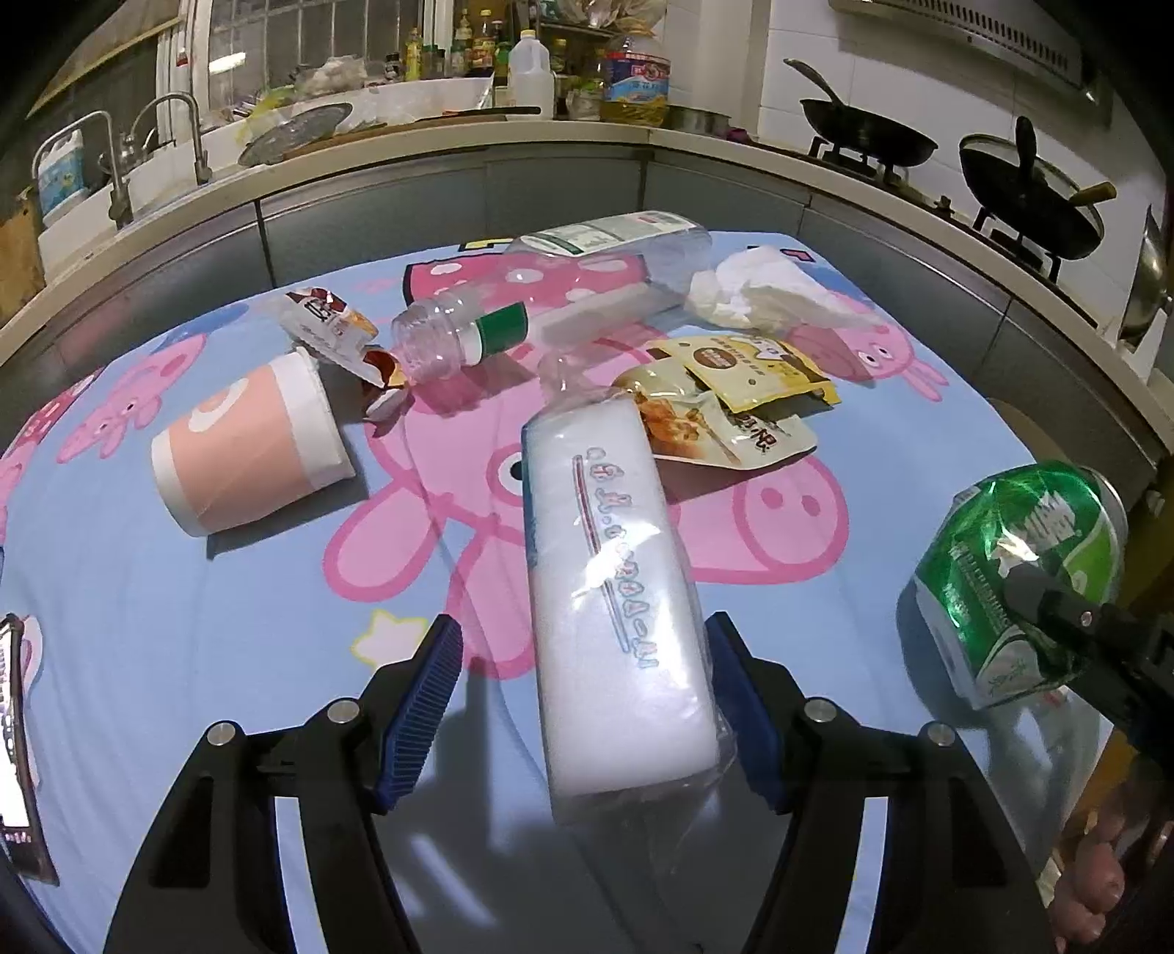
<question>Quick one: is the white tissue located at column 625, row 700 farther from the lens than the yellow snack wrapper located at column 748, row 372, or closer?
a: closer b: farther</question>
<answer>a: closer</answer>
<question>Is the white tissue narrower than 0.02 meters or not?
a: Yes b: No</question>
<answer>b: No</answer>
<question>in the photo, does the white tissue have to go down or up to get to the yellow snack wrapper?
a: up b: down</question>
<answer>a: up</answer>
